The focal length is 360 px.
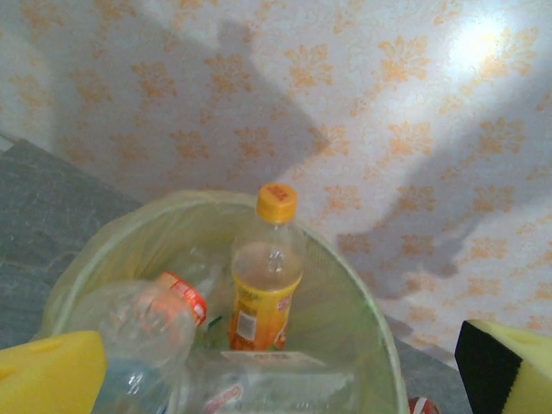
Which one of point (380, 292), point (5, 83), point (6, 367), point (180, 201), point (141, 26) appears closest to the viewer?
point (6, 367)

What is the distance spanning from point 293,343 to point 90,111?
1.312 feet

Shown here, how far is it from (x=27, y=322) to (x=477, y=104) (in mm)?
562

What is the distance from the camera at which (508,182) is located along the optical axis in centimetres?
43.0

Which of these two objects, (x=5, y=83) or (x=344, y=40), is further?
(x=5, y=83)

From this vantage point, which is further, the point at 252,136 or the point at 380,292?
the point at 380,292

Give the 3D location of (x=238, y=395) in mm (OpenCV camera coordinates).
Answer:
(-29, 146, 276)

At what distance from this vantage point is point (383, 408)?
29.7cm

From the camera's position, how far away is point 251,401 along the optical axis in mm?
278

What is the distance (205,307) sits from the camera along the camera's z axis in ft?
1.006

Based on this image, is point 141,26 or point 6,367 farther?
point 141,26

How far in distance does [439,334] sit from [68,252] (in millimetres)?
656

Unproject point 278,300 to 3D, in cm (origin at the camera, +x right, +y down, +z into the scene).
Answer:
(0.2, 8.0, 31.0)

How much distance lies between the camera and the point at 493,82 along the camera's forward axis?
356mm

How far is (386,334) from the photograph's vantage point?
1.059ft

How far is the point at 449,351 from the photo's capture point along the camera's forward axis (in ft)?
2.354

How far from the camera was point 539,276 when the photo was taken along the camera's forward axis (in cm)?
52.9

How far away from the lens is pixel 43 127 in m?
0.518

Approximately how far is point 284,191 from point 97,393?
0.201 metres

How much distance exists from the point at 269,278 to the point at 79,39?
1.169 feet

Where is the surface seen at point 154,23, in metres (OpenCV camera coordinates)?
(-0.130, -0.197, 0.382)

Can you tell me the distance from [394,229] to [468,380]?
452 millimetres

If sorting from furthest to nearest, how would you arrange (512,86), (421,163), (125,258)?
(421,163)
(512,86)
(125,258)
